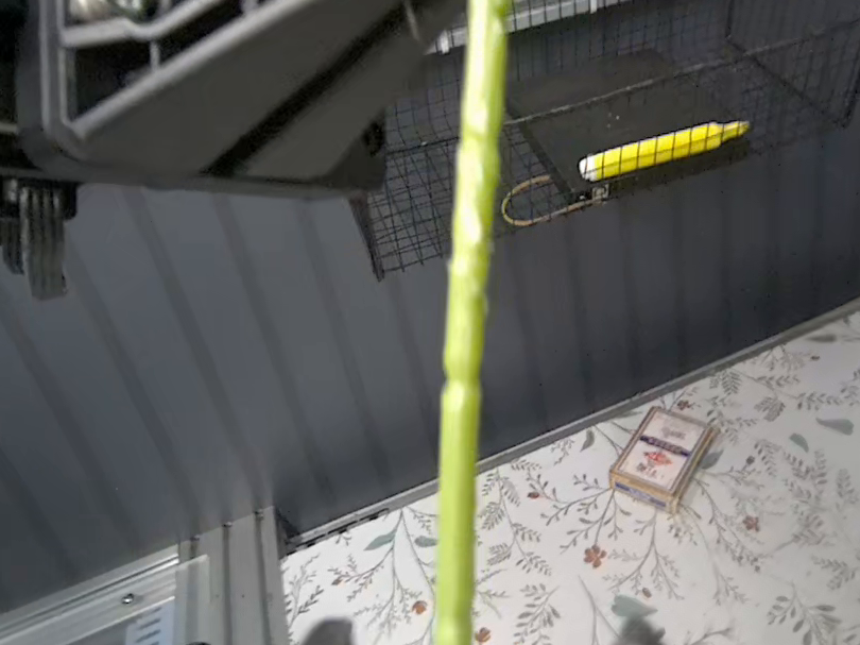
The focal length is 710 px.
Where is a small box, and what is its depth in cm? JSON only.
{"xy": [665, 451], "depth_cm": 61.8}
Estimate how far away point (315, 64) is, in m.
0.10
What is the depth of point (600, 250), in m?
0.69
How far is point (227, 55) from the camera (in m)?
0.09
